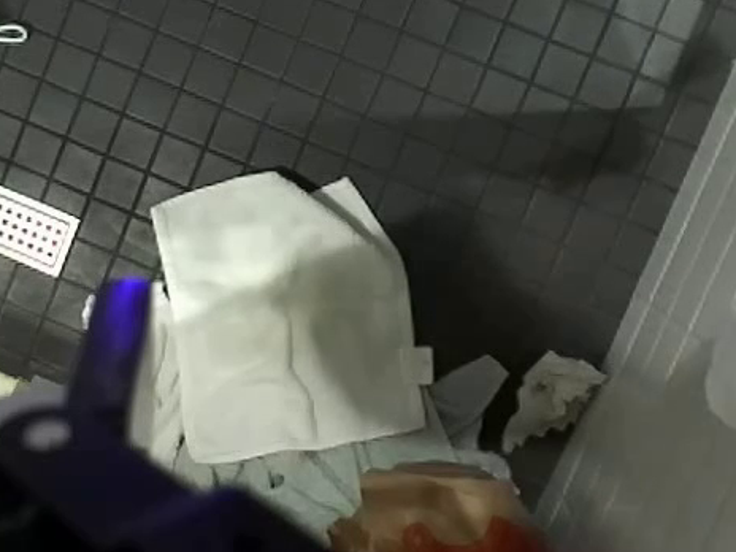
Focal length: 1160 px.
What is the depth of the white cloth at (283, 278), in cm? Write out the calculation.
Actual size ≈ 30.6 cm
Edges: (268, 174), (308, 448)
Size in pixels = √((308 - 268)² + (448 - 174)²) = 277 px
Distance from the camera = focal length · actual size / size in pixels = 1160 · 30.6 / 277 = 128.1 cm
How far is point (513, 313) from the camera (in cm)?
132.9
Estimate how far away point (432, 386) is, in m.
1.315
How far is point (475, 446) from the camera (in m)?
1.306
